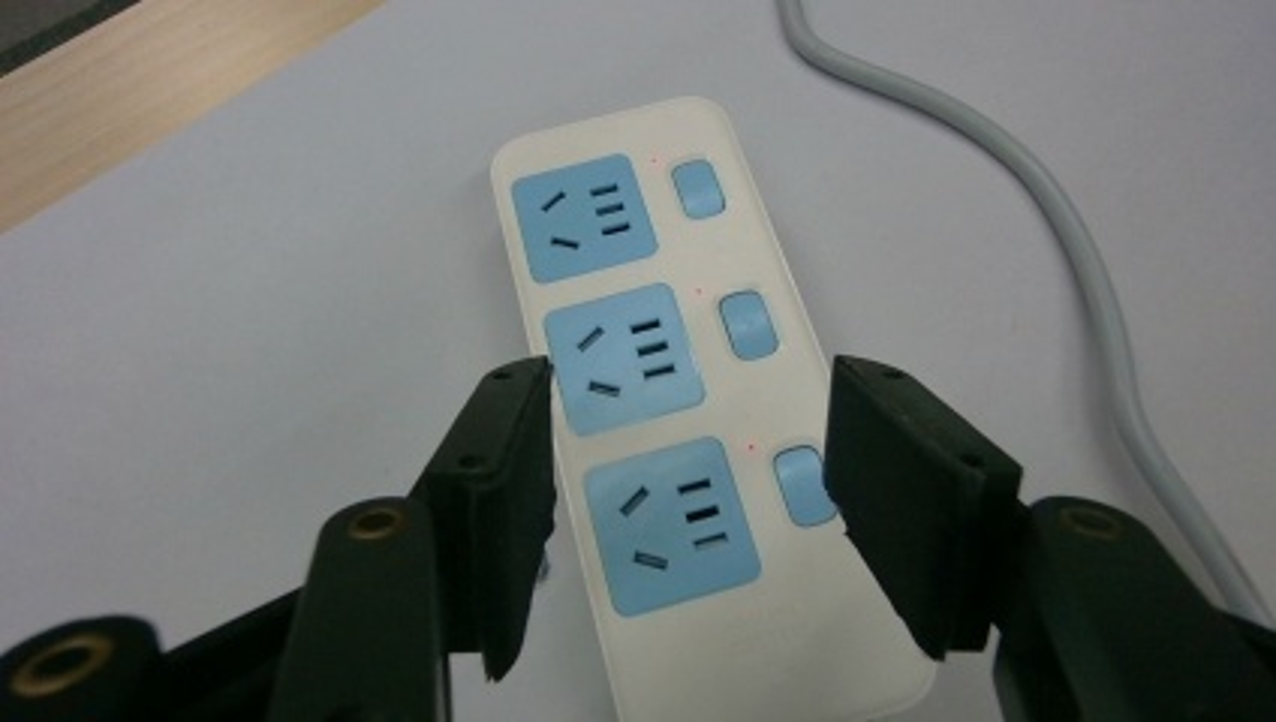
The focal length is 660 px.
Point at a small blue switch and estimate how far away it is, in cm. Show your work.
Pixel: (747, 323)
Opposite edges: (737, 291), (759, 357)
Span in pixels = sqrt((759 - 737)**2 + (357 - 291)**2) = 70 px
Real span ~ 1.8 cm
Depth = focal length * real span / span in pixels = 660 * 1.8 / 70 = 17.0 cm
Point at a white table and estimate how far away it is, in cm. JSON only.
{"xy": [227, 374], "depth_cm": 19.9}
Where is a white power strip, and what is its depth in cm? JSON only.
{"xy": [684, 374], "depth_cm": 16.3}
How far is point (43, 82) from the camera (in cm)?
26.8
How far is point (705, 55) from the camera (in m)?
0.235
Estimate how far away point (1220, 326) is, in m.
0.199
